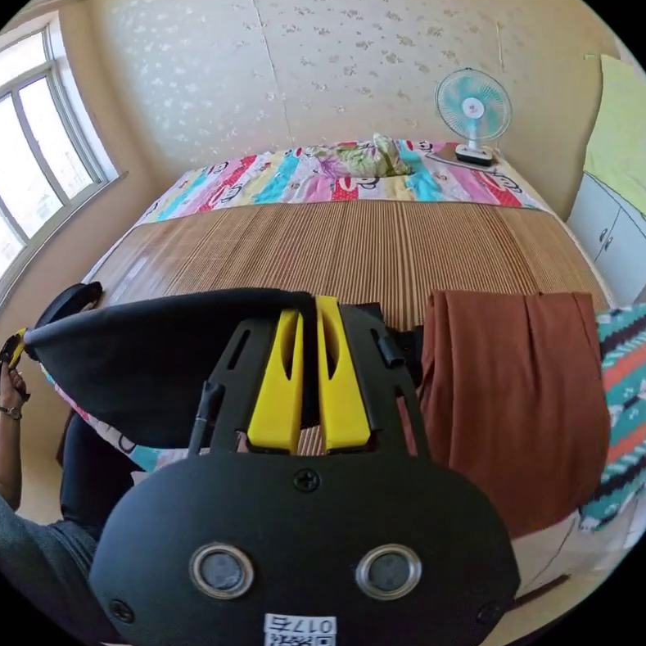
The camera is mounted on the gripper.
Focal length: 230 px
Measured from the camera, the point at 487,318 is 0.340 m away.
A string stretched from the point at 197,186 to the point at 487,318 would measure 1.674 m.
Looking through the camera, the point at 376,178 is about 0.870 m away.
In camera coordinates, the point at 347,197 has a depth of 0.799 m.
